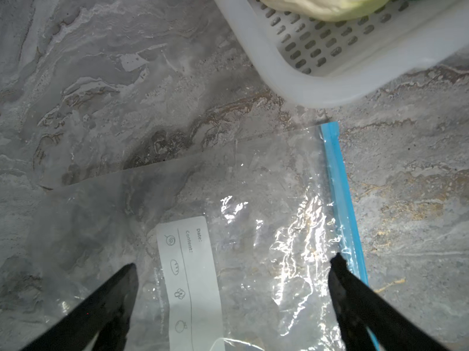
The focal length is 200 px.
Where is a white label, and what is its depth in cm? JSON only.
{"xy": [183, 237], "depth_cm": 21.9}
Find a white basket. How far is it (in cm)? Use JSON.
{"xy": [319, 62], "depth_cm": 18.8}
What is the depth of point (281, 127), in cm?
20.1
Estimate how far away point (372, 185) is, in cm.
18.5
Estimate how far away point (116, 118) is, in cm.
23.8
